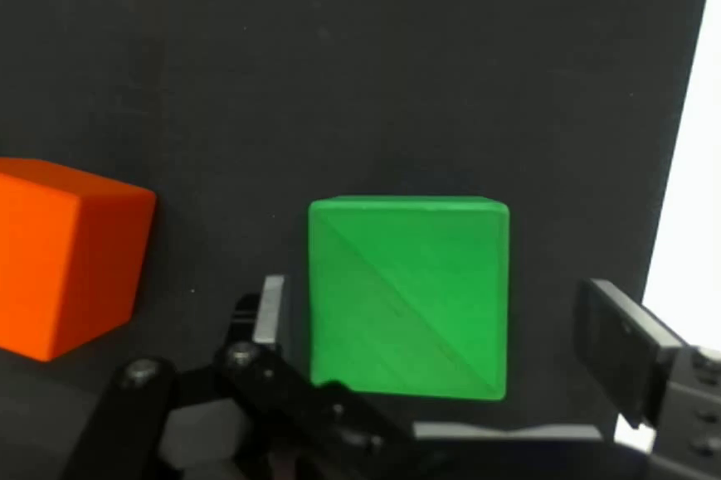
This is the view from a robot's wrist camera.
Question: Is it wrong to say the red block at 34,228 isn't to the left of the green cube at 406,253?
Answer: yes

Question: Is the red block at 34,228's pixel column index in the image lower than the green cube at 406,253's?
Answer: yes

